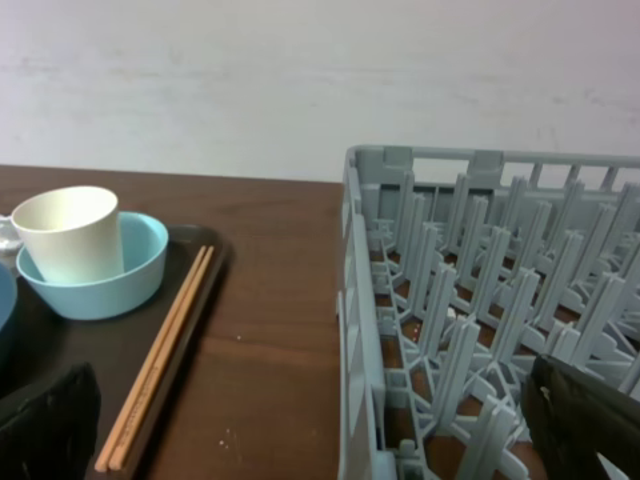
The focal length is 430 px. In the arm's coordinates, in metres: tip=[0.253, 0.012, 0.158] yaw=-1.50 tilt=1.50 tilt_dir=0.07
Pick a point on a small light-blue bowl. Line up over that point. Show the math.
Small light-blue bowl: at (96, 300)
Where the gripper would land: below the picture
Error right in the picture: about -0.167 m
Error up in the picture: about 0.209 m
Picture right, in the arm's axes = (cos(yaw), sin(yaw)) = (cos(-1.50), sin(-1.50)) = (0.071, -0.997)
Picture up, in the arm's axes = (-sin(yaw), cos(yaw)) = (0.997, 0.071)
Move = error right * picture right + error up * picture up = -0.167 * (0.071, -0.997) + 0.209 * (0.997, 0.071) = (0.197, 0.181) m
Goal = tip + move = (0.253, 0.012) + (0.197, 0.181) = (0.450, 0.193) m
Length of the move = sqrt(0.197^2 + 0.181^2) = 0.268 m
Lined up already (within 0.02 m)? 0.268 >= 0.02, so no
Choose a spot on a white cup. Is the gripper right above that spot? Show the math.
White cup: at (82, 246)
Where the gripper would land: below the picture
Error right in the picture: about -0.167 m
Error up in the picture: about 0.212 m
Picture right, in the arm's axes = (cos(yaw), sin(yaw)) = (cos(-1.50), sin(-1.50)) = (0.071, -0.997)
Picture up, in the arm's axes = (-sin(yaw), cos(yaw)) = (0.997, 0.071)
Move = error right * picture right + error up * picture up = -0.167 * (0.071, -0.997) + 0.212 * (0.997, 0.071) = (0.200, 0.182) m
Goal = tip + move = (0.253, 0.012) + (0.200, 0.182) = (0.453, 0.194) m
Length of the move = sqrt(0.200^2 + 0.182^2) = 0.270 m
Lined up (within 0.02 m)? 0.270 >= 0.02, so no
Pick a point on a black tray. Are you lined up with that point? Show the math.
Black tray: at (58, 342)
Where the gripper would land: below the picture
Error right in the picture: about -0.192 m
Error up in the picture: about 0.186 m
Picture right, in the arm's axes = (cos(yaw), sin(yaw)) = (cos(-1.50), sin(-1.50)) = (0.071, -0.997)
Picture up, in the arm's axes = (-sin(yaw), cos(yaw)) = (0.997, 0.071)
Move = error right * picture right + error up * picture up = -0.192 * (0.071, -0.997) + 0.186 * (0.997, 0.071) = (0.172, 0.205) m
Goal = tip + move = (0.253, 0.012) + (0.172, 0.205) = (0.425, 0.217) m
Length of the move = sqrt(0.172^2 + 0.205^2) = 0.268 m
Lined up (within 0.02 m)? 0.268 >= 0.02, so no
